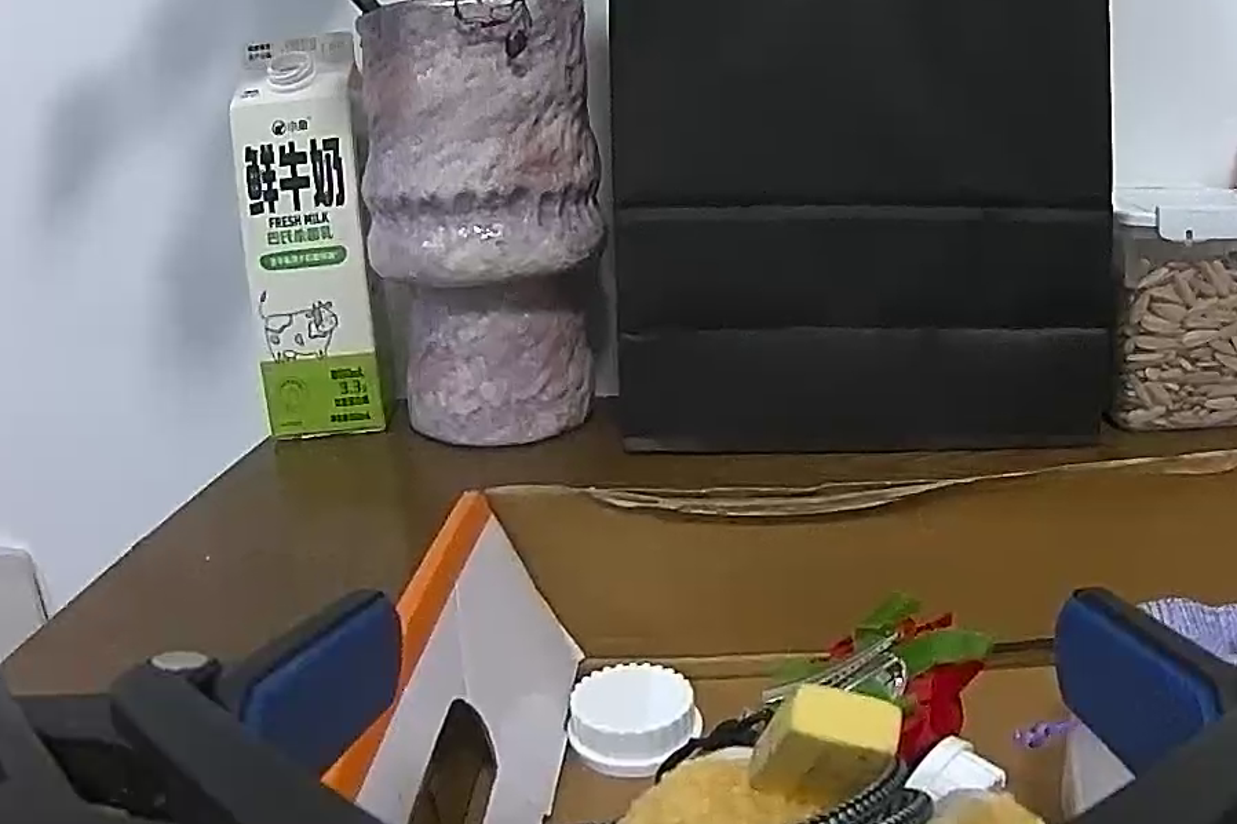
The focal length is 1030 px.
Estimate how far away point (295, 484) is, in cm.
50.6
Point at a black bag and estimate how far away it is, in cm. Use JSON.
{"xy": [857, 28], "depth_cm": 48.5}
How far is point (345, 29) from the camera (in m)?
0.607
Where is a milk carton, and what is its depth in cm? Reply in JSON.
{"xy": [291, 127], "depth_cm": 52.7}
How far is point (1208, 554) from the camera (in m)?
0.321
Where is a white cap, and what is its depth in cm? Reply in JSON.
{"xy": [635, 718], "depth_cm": 28.6}
